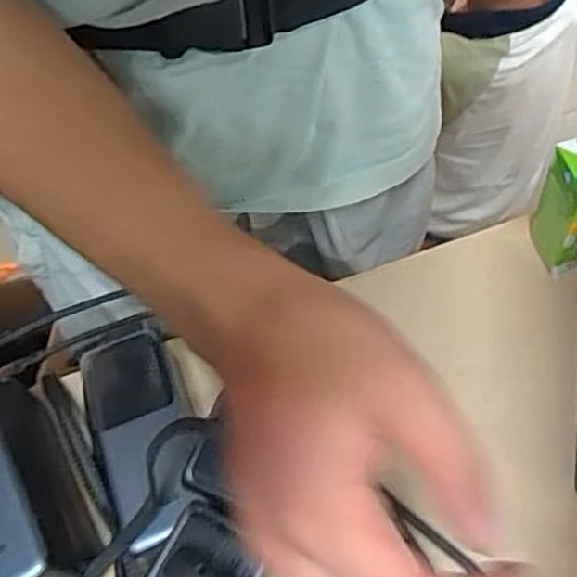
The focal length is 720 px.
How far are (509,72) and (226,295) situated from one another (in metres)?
0.705

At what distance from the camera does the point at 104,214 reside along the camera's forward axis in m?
0.264

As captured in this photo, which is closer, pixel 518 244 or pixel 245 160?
pixel 245 160

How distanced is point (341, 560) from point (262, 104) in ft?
0.876

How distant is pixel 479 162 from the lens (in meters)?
0.956

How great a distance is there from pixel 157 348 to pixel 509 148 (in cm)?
65.7

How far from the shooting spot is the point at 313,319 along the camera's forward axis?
0.245 m

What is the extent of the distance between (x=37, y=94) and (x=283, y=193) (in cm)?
21.4

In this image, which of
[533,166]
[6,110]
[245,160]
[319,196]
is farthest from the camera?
[533,166]

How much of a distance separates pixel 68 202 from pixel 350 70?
0.693ft

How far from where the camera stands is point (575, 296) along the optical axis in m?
0.500

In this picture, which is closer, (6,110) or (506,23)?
(6,110)

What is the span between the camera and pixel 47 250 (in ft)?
1.628

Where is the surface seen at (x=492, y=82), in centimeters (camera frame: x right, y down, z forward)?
(24.3, -24.7, 82.9)

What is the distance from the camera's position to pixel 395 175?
50.0 cm

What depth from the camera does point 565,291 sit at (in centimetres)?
50.1

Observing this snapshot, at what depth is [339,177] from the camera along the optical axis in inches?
18.71

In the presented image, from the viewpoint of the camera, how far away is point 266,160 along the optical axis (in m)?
0.437

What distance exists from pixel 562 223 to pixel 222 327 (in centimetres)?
29.5

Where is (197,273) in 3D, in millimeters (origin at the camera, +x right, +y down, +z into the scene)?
(-32, -6, 258)

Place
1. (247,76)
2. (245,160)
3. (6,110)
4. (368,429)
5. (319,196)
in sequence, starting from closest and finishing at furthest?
(368,429) < (6,110) < (247,76) < (245,160) < (319,196)

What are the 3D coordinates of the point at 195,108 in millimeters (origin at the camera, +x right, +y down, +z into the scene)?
(-50, -98, 389)

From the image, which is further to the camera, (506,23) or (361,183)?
(506,23)
